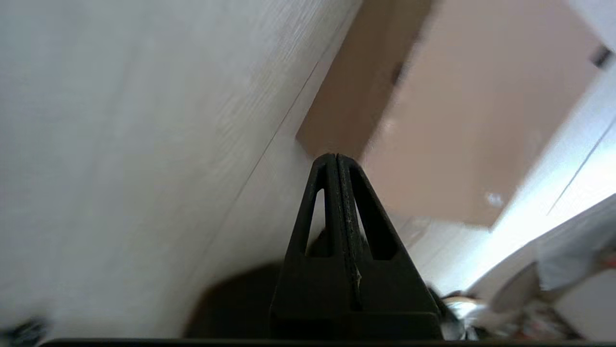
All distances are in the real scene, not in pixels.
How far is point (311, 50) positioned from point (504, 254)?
0.87m

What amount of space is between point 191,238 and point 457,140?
41.6cm

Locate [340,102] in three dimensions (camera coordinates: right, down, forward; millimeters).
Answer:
(42, -93, 393)

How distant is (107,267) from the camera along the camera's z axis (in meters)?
0.48

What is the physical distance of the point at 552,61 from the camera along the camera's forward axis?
0.39 meters

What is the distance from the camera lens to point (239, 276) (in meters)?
0.59

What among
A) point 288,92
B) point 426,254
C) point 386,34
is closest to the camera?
point 386,34

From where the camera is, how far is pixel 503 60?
36.2 centimetres

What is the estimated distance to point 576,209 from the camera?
0.91 m

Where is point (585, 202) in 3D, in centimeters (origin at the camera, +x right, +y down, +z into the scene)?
(81.2, 7.3, 90.1)

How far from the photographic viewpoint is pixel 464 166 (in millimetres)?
419

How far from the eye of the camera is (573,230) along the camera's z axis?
3.243 ft

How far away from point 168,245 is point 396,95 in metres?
0.40

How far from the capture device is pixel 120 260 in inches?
18.78

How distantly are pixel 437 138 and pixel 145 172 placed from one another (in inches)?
14.75

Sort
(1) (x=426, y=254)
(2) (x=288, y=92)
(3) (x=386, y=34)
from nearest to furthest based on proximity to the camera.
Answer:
(3) (x=386, y=34) < (2) (x=288, y=92) < (1) (x=426, y=254)

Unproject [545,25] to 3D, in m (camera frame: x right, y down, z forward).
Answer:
(0.281, -0.178, 0.364)

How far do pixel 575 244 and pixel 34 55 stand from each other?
1.45 metres

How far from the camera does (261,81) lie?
1.303 feet

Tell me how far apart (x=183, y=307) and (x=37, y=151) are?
1.189 feet

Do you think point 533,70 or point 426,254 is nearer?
point 533,70

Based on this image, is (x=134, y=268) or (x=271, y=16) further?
(x=134, y=268)

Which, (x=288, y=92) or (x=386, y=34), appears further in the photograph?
(x=288, y=92)
